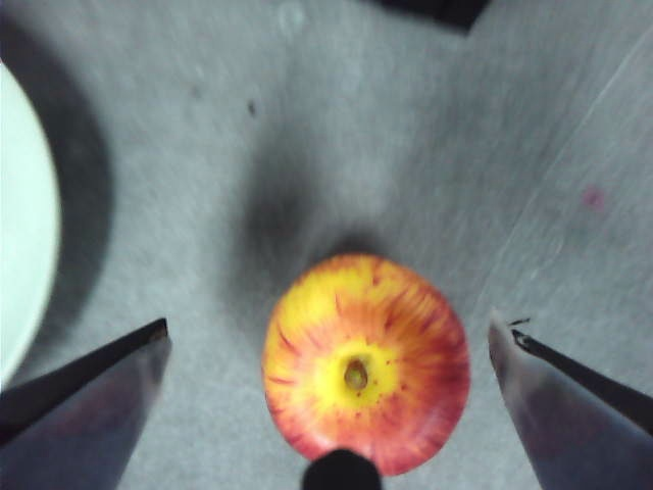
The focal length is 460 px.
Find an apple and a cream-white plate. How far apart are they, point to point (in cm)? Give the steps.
Apple: pixel (365, 356), depth: about 14.0 cm
Cream-white plate: pixel (31, 213), depth: about 17.9 cm
Gap in the image plane: about 13.5 cm
Depth gap = 17.9 - 14.0 = 3.9 cm
Total distance = sqrt(gap in the image plane^2 + depth gap^2) = sqrt(13.5^2 + 3.9^2) = 14.1 cm
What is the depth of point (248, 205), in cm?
20.0
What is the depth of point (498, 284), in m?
0.206
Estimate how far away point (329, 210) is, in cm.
20.3
